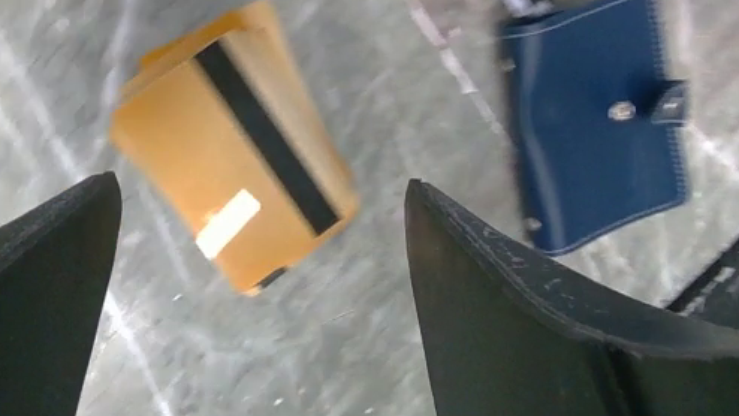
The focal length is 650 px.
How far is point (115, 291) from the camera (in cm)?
25.0
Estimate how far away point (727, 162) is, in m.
0.325
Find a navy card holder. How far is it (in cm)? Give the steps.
Pixel: (599, 108)
Edges: (517, 143), (688, 93)
Size in pixels = √((688 - 517)² + (143 - 93)²) = 178 px
Physical size ≈ 7.9 cm
Distance from the camera = focal length × physical size / size in pixels = 650 × 7.9 / 178 = 28.8 cm
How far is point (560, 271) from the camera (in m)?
0.093
